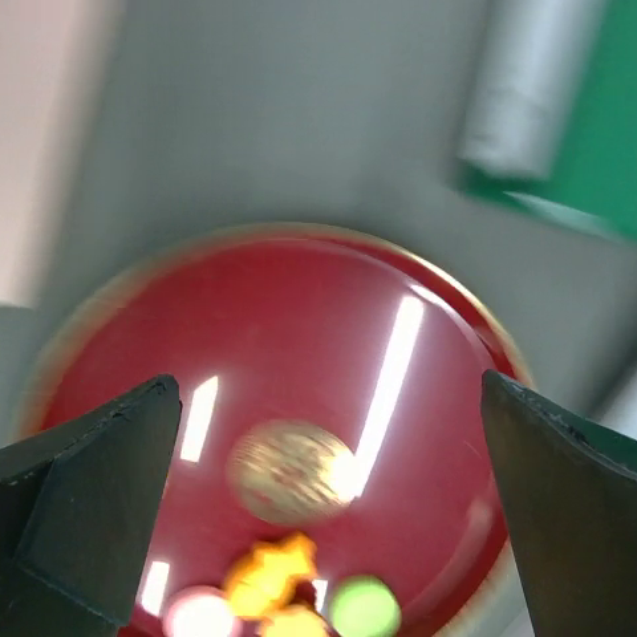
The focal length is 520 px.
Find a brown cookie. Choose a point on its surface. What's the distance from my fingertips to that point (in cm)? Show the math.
Where the fingertips would meet: pixel (327, 386), depth ≈ 14.9 cm
Brown cookie: pixel (285, 471), depth ≈ 31.7 cm
Forward = object depth - fingertip depth = 31.7 - 14.9 = 16.8 cm
Right of the fingertips ≈ -2.4 cm
Down from the fingertips ≈ 7.4 cm
Distance = √(forward² + right² + down²) = √(16.8² + (-2.4)² + 7.4²) = 18.5 cm
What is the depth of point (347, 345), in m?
0.30
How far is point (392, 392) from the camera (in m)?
0.32
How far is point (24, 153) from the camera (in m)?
0.25
